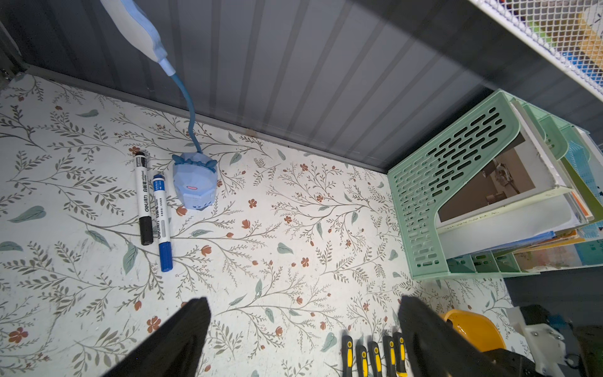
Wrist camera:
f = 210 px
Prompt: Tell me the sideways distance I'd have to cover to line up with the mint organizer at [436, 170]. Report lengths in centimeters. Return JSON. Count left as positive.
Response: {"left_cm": -28.1}

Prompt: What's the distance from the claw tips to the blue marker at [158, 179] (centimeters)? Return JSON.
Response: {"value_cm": 33.3}

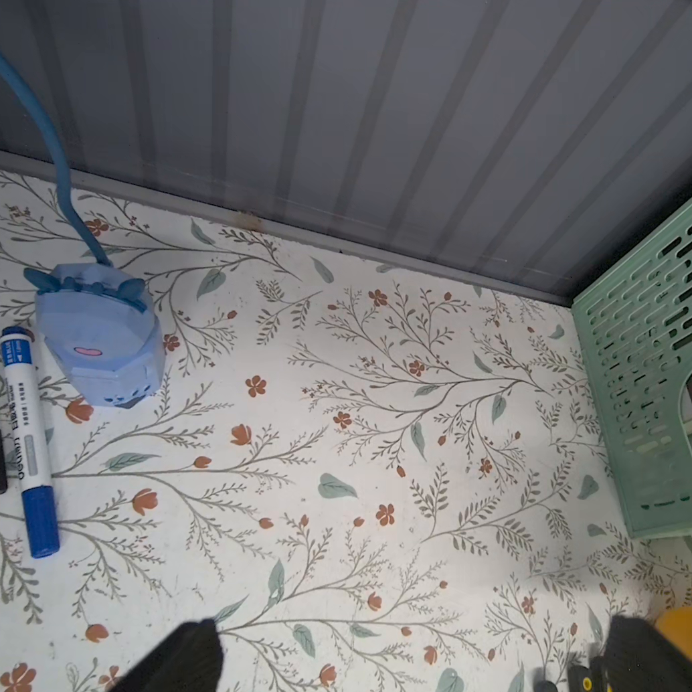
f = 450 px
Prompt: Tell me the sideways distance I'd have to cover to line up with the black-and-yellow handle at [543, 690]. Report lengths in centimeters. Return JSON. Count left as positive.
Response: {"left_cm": -10.5}

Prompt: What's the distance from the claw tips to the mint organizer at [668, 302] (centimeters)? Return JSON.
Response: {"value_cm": 41.9}

